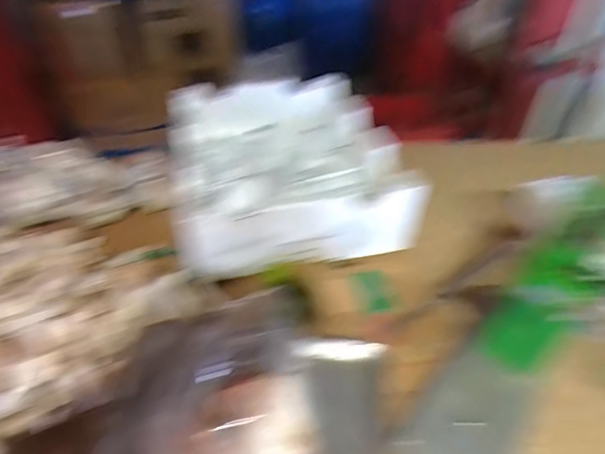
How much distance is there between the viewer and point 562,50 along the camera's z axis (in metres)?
1.579

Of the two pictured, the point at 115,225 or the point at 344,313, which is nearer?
the point at 344,313

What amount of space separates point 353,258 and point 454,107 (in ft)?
4.740

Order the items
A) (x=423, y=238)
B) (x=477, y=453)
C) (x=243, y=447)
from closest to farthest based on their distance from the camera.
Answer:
1. (x=243, y=447)
2. (x=477, y=453)
3. (x=423, y=238)

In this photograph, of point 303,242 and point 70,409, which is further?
point 303,242

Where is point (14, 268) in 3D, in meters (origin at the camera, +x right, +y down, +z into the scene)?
(-0.544, 0.078, 0.756)

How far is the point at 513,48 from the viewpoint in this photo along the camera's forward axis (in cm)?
166.5

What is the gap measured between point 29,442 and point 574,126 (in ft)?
6.558

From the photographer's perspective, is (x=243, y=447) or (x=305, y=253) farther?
(x=305, y=253)

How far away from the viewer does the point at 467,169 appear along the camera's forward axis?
108.6 cm

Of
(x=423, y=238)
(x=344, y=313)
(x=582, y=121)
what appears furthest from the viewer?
(x=582, y=121)

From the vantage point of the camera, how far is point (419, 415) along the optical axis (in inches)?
22.65

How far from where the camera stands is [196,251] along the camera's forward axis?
70.6 cm

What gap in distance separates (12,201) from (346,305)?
75.8 centimetres

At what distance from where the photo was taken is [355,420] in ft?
1.722

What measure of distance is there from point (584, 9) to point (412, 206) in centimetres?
133.1

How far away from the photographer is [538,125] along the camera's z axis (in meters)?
1.717

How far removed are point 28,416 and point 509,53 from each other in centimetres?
197.2

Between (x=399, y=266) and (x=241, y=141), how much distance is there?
544 millimetres

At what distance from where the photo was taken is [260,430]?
388 millimetres

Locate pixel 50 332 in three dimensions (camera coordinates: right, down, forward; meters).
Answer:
(-0.371, 0.155, 0.588)

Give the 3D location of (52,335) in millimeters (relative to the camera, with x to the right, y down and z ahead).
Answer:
(-368, 160, 587)

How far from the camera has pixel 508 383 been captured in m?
0.611
